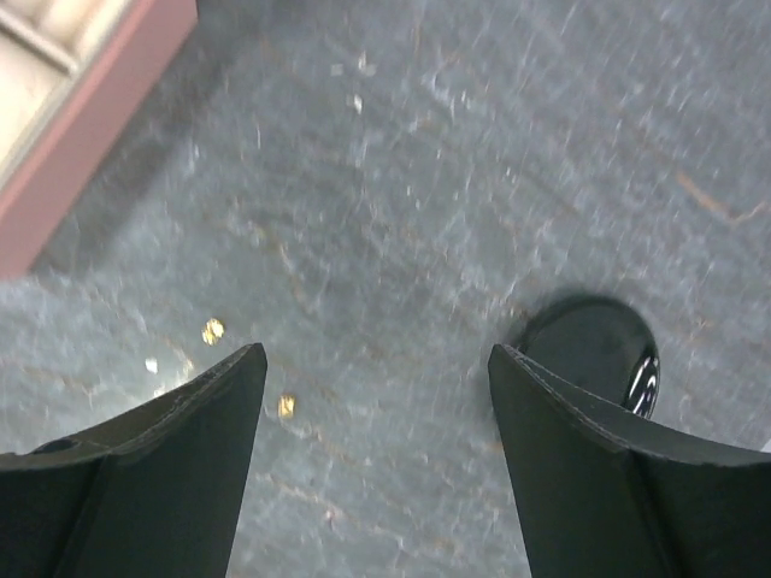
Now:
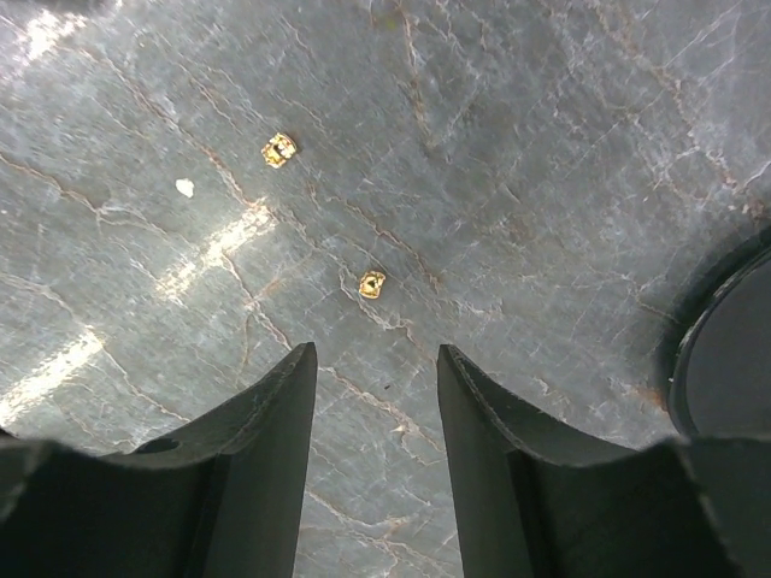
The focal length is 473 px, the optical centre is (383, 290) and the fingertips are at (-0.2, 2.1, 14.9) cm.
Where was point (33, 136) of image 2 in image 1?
[47, 353]
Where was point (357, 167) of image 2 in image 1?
[264, 332]
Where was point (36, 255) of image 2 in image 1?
[42, 433]
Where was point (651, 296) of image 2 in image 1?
[475, 378]
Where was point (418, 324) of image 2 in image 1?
[324, 429]
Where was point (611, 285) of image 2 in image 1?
[447, 376]
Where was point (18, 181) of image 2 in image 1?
[34, 382]
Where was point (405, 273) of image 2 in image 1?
[308, 394]
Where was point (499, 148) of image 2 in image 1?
[351, 305]
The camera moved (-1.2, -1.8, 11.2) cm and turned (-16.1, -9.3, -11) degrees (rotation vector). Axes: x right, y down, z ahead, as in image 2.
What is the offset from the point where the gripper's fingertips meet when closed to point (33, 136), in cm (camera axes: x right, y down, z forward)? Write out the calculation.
Match in image 1: (47, 353)
Lens distortion: small
Without the rotation = (47, 353) rotated by (16.1, 9.3, 11) degrees = (153, 166)
Disparity in x = 153 - 33 = 120 px
Pixels from centre = 153 - 383 = -230 px
Depth = (focal length * move right - pixels from centre * move ahead) / disparity = (473 * (-1.2) - (-230) * 11.2) / 120 = (-567.6 - (-2576)) / 120 = 2008.4 / 120 = 16.7 cm
Right of the camera: about -12.5 cm
Down from the camera: about -5.5 cm
Offset = (right, down, depth) - fingertips = (-12.5, -5.5, 16.7) - (-0.2, 2.1, 14.9) = (-12.3, -7.6, 1.8) cm
Between the fingers? no
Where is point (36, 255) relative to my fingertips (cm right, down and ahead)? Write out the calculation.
Match in image 1: (42, 433)
Lens distortion: small
Without the rotation = (42, 433) rotated by (16.1, 9.3, 11) degrees = (147, 238)
Disparity in x = 147 - 36 = 111 px
Pixels from centre = 147 - 383 = -236 px
Depth = (focal length * move right - pixels from centre * move ahead) / disparity = (473 * (-1.2) - (-236) * 11.2) / 111 = (-567.6 - (-2643.2)) / 111 = 2075.6 / 111 = 18.7 cm
Right of the camera: about -13.9 cm
Down from the camera: about -1.4 cm
Offset = (right, down, depth) - fingertips = (-13.9, -1.4, 18.7) - (-0.2, 2.1, 14.9) = (-13.7, -3.5, 3.8) cm
Between the fingers? no
